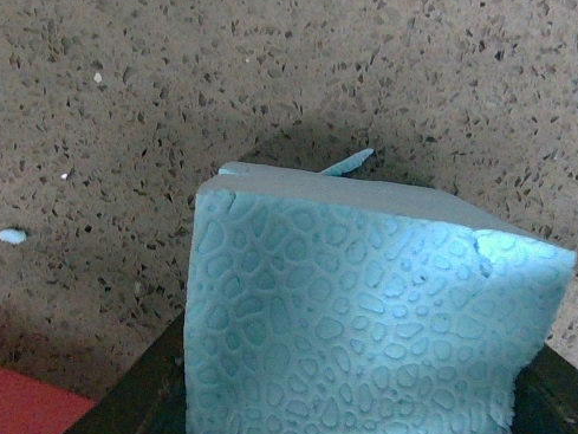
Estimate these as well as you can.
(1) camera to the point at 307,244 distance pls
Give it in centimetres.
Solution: 6.9 centimetres
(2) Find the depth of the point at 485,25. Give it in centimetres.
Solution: 12.6 centimetres
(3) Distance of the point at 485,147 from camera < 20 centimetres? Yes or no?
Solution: Yes
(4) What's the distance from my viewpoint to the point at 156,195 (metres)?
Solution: 0.127 metres
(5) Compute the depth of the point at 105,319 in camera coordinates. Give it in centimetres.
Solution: 13.1 centimetres
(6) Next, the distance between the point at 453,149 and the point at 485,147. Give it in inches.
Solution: 0.4 inches
